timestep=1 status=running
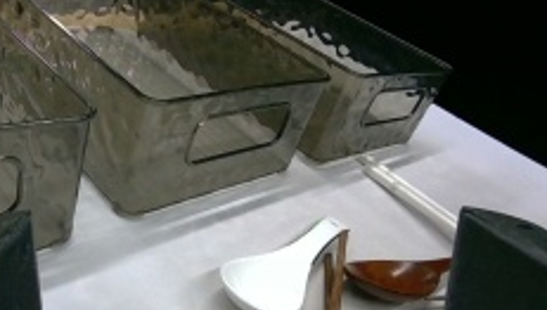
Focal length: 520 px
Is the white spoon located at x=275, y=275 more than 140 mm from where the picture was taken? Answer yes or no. yes
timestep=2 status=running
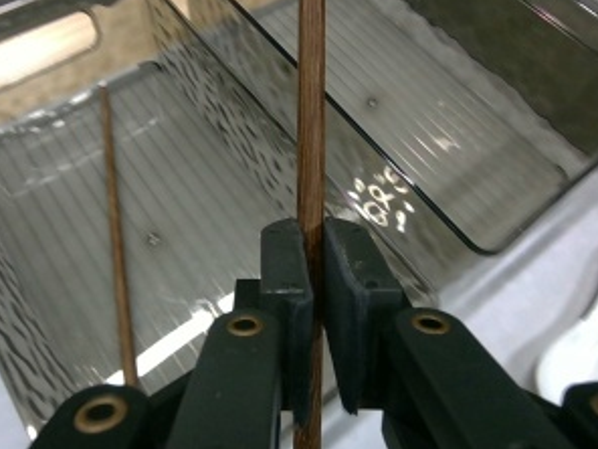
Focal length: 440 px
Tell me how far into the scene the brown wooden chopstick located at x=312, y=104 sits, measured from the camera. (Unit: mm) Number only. 86
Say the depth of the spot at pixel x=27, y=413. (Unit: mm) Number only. 153
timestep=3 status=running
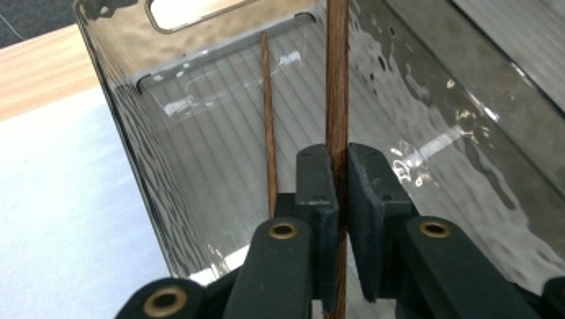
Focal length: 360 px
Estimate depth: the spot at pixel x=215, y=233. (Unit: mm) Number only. 218
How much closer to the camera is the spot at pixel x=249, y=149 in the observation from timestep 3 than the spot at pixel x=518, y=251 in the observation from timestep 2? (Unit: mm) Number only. 46
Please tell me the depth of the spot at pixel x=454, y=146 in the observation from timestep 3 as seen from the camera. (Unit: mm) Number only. 190
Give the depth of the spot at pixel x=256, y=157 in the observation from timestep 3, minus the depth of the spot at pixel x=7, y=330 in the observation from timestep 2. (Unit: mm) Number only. 57
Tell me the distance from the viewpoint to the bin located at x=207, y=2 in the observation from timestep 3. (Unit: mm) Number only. 244
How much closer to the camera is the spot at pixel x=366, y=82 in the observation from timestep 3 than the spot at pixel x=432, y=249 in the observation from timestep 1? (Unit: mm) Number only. 114
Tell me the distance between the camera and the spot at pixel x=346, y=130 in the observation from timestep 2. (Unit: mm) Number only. 224
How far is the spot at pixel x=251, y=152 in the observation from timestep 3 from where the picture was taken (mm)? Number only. 238
